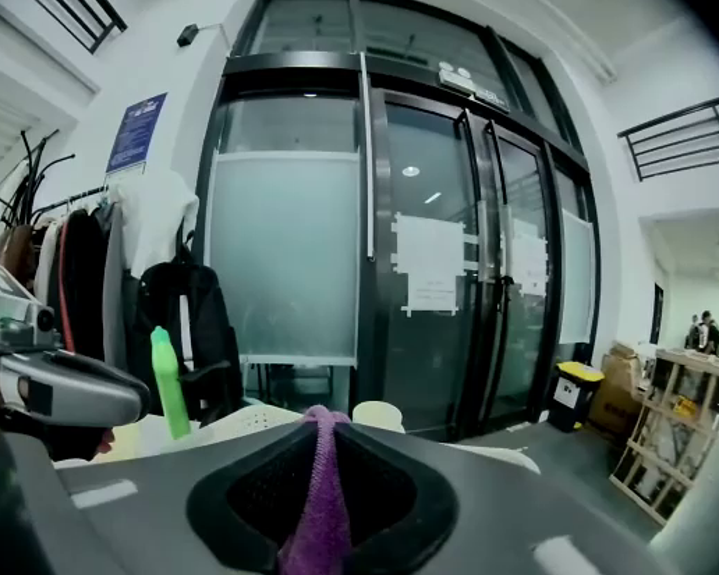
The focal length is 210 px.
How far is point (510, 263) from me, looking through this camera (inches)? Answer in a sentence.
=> From where the picture was taken, point (510, 263) is about 52.4 inches away.
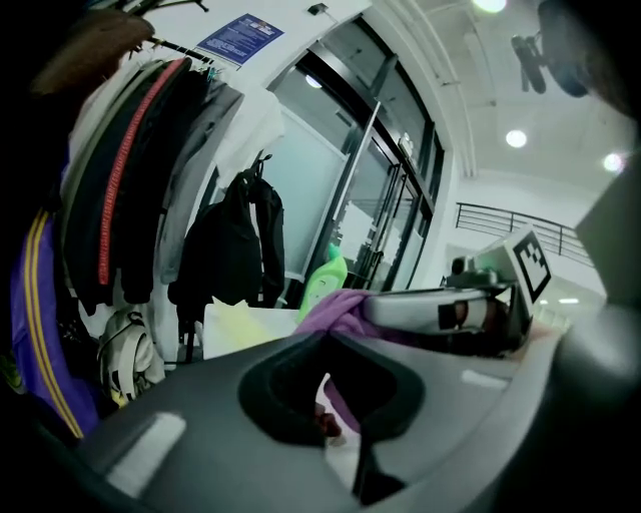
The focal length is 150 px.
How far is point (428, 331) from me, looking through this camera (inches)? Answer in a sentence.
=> From where the picture was taken, point (428, 331) is about 3.6 inches away.
